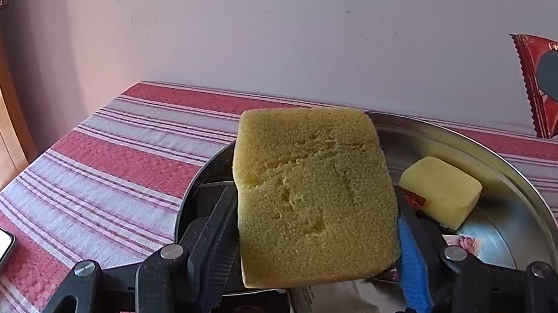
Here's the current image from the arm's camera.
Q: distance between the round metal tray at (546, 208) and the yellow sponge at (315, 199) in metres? 0.201 m
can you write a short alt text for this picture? A robot gripper holds a yellowish spongy block above a round metal tray on a striped tablecloth.
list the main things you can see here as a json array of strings ["yellowish spongy block", "black gripper fingers", "round metal tray", "pale yellow block", "red packet", "striped cloth", "wall"]
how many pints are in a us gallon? There are 8 pints in a US gallon.
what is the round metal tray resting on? The tray is on a table covered with a red and white striped cloth.
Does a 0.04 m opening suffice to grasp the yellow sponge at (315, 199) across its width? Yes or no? no
